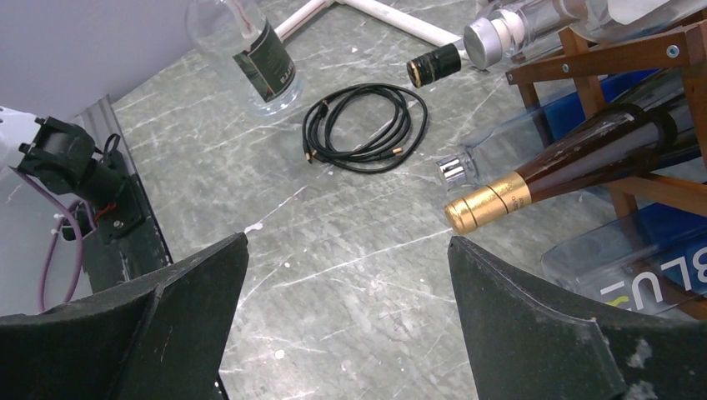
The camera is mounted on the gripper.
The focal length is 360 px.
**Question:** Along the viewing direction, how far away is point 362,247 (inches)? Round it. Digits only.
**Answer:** 18

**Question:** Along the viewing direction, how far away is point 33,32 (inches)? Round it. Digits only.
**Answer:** 25

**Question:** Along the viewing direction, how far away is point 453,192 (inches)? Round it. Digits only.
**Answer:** 18

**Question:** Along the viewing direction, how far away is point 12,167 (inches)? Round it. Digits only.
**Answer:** 19

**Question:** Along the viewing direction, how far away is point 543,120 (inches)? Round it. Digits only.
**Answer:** 14

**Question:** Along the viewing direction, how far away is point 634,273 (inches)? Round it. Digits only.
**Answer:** 11

